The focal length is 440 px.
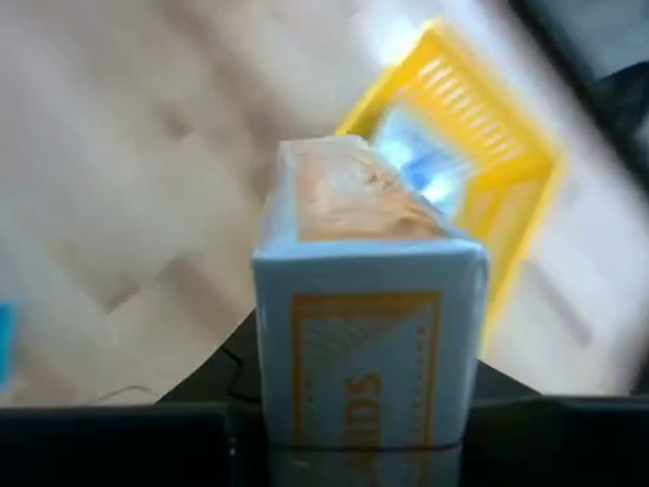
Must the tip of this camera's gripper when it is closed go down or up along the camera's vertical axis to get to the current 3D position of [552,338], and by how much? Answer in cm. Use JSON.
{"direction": "down", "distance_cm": 4.6}

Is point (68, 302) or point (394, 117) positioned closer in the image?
point (68, 302)

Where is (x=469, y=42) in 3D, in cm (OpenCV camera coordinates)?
(10.6, -14.7, 32.9)

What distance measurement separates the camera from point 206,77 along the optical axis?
0.23 meters

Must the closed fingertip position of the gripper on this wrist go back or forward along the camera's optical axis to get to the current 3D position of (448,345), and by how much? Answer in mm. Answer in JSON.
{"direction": "back", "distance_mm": 60}

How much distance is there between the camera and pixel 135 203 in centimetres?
20.4

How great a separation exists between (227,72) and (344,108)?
0.238 feet

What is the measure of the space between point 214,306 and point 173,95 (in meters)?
0.11

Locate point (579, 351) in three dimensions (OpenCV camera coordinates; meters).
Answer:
(0.176, 0.075, 0.318)

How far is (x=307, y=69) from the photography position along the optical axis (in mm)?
261

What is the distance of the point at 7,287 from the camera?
174 mm

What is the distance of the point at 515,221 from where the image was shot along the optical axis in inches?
9.70

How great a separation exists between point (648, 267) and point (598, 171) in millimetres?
87

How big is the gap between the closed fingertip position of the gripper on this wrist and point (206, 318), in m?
0.12

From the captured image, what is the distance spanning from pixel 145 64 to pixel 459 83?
0.17 metres

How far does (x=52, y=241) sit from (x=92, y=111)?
66 mm

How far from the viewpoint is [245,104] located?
0.24 m

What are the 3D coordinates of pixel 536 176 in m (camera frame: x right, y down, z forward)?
(0.120, -0.038, 0.260)

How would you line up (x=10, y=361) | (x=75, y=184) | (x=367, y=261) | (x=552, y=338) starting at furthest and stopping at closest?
(x=552, y=338)
(x=75, y=184)
(x=10, y=361)
(x=367, y=261)

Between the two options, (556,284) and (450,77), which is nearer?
(450,77)

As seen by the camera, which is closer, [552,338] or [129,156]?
[129,156]

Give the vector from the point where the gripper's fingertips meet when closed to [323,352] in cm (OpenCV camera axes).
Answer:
(-0.2, -0.6, -6.0)

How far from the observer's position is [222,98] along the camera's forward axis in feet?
0.77

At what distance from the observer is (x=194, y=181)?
8.58 inches

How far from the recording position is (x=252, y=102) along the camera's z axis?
241mm

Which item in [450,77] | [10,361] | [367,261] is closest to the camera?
[367,261]

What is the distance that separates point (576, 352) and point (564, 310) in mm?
29
